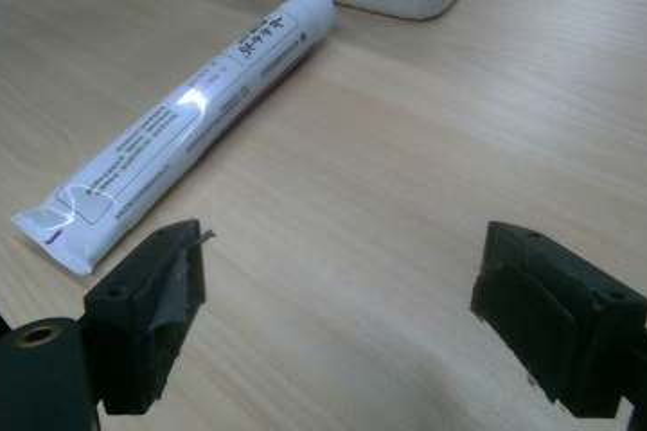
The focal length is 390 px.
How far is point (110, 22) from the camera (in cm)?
28.6
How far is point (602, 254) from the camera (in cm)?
14.8
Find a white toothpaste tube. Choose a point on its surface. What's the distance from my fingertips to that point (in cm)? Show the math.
Where the fingertips would meet: at (335, 238), depth ≈ 11.2 cm
White toothpaste tube: at (94, 207), depth ≈ 16.5 cm
Ahead = object depth - fingertip depth = 16.5 - 11.2 = 5.3 cm
Right of the fingertips ≈ -9.8 cm
Down from the fingertips ≈ -1.0 cm
Distance = √(ahead² + right² + down²) = √(5.3² + (-9.8)² + (-1.0)²) = 11.2 cm
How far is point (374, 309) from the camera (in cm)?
14.4
